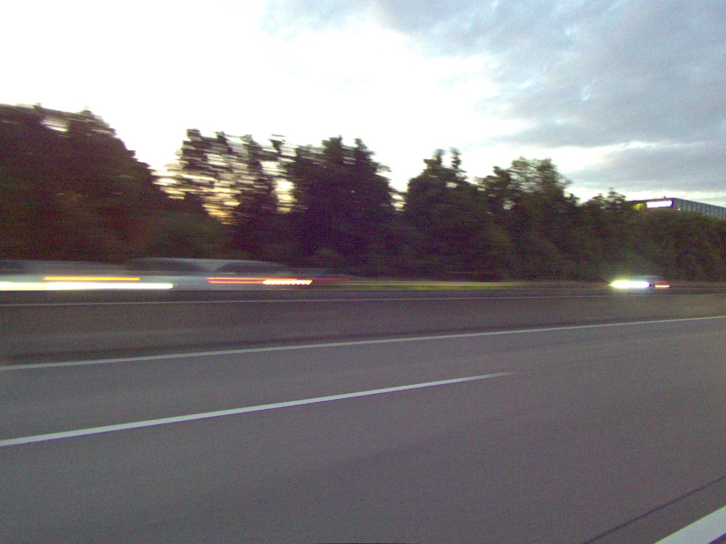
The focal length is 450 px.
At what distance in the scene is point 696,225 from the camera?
243ft

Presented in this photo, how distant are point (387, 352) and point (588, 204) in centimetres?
6523

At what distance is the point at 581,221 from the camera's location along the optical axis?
198 ft

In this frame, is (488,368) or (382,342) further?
(382,342)

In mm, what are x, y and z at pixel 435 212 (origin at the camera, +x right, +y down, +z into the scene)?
(7155, -5637, 44221)

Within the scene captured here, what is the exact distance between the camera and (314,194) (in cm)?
3852

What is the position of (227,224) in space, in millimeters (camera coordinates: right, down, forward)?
(-10717, -3607, 35315)

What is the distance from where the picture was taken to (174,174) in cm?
3614

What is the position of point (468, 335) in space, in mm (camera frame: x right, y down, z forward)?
(2607, 1494, 10965)

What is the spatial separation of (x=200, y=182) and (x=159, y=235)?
23.9 ft

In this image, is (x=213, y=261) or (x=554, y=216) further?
(x=554, y=216)

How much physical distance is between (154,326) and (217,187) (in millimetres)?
31830

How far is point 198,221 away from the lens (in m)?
34.2

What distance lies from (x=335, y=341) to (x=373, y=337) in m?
1.04

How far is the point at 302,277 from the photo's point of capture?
15.9 meters

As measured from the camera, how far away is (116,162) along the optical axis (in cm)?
3154

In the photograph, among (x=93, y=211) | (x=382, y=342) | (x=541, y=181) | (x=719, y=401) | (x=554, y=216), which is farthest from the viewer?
(x=554, y=216)

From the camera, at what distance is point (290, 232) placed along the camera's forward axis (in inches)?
1543

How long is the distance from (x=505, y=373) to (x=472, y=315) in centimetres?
546

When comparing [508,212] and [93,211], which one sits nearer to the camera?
[93,211]

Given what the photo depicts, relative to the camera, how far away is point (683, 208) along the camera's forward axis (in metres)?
75.8

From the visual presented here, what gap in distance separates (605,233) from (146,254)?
198 ft

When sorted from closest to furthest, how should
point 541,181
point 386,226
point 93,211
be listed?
point 93,211
point 386,226
point 541,181
